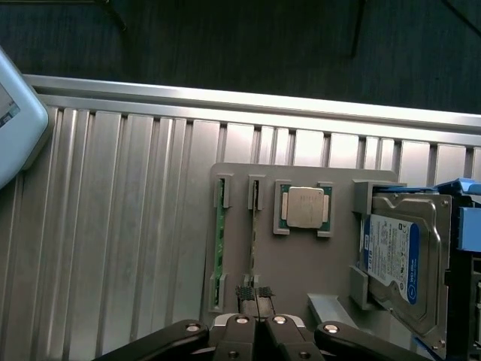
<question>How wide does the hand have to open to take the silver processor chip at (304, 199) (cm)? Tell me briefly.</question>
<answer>3.8 cm wide.</answer>
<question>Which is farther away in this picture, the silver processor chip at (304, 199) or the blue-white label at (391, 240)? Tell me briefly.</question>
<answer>It would be the silver processor chip.</answer>
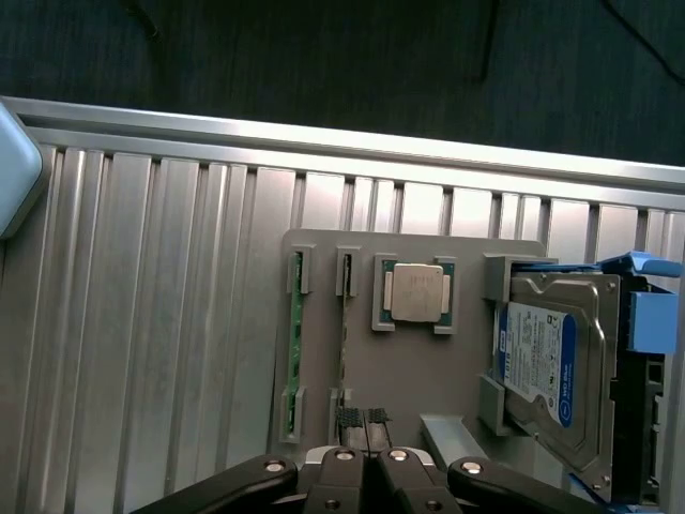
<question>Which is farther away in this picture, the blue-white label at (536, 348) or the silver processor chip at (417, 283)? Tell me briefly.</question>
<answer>It would be the silver processor chip.</answer>
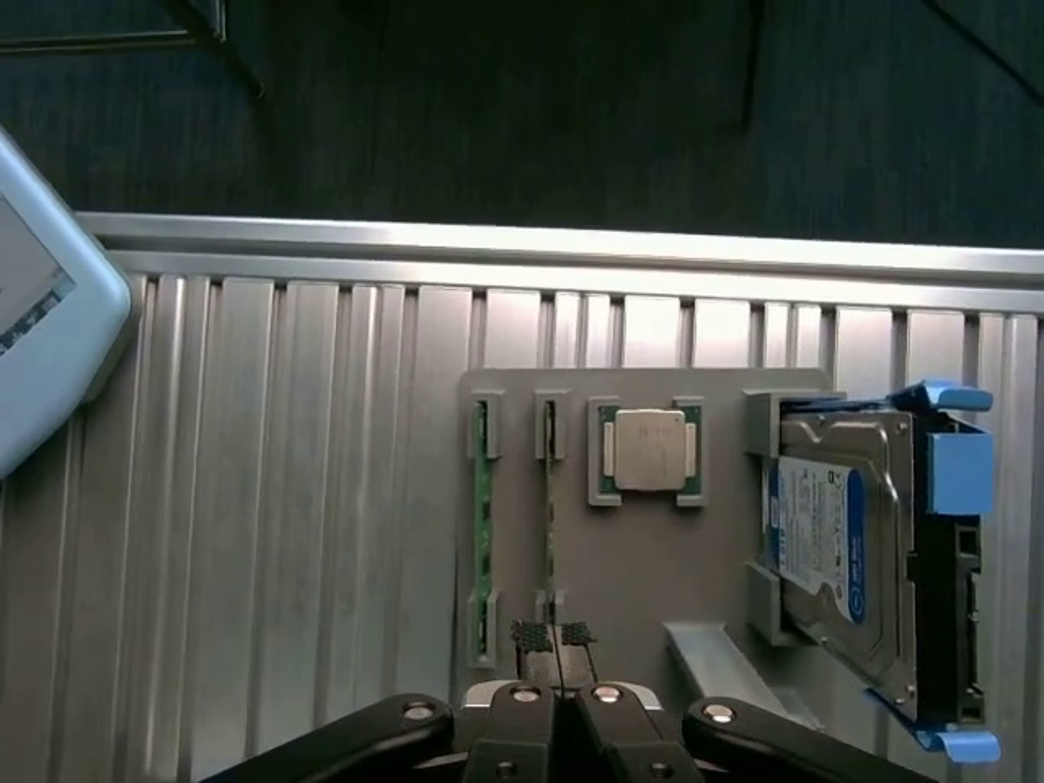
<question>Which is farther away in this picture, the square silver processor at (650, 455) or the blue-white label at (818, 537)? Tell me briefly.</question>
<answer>It would be the square silver processor.</answer>
